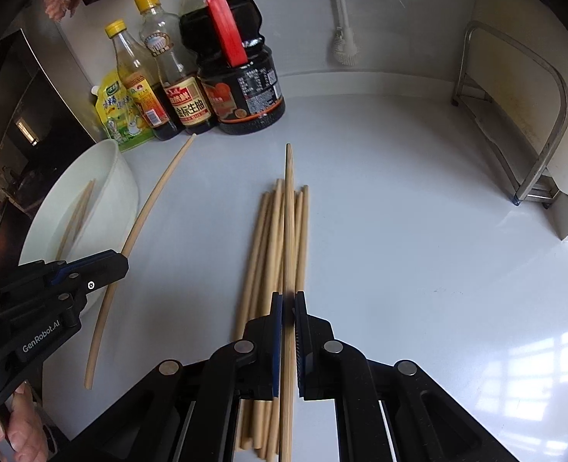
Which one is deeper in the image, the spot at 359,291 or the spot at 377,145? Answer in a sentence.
That's the spot at 377,145.
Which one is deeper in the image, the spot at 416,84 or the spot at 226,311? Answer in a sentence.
That's the spot at 416,84.
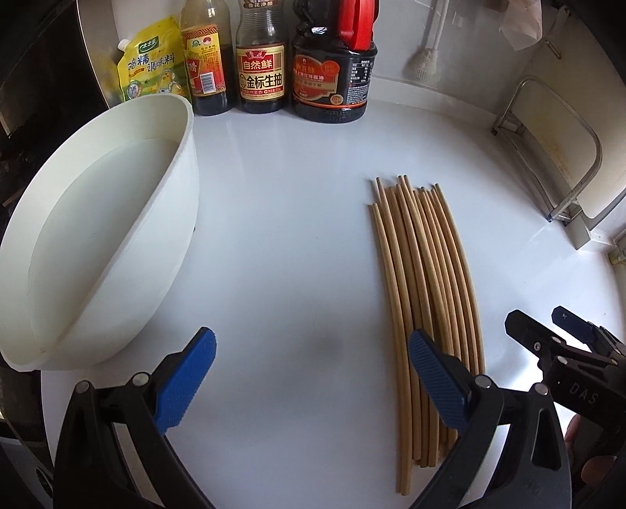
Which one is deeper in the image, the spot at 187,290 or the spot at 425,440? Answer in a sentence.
That's the spot at 187,290.
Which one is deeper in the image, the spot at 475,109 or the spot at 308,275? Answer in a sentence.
That's the spot at 475,109.
